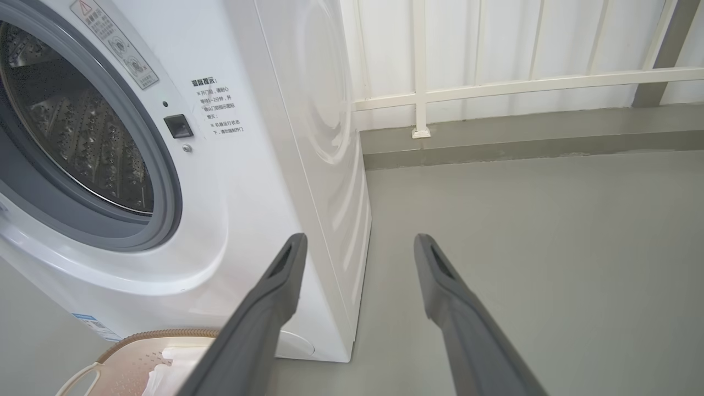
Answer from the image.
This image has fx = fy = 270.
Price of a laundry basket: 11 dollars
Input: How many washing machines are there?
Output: There is one washing machine.
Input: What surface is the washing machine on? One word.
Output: Floor
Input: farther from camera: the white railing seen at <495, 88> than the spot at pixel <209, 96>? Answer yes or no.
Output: Yes.
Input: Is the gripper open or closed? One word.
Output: Open
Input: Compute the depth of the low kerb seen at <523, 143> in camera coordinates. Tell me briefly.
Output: The depth of the low kerb seen at <523, 143> is 40.5 in.
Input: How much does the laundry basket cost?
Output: The laundry basket costs 11 dollars.
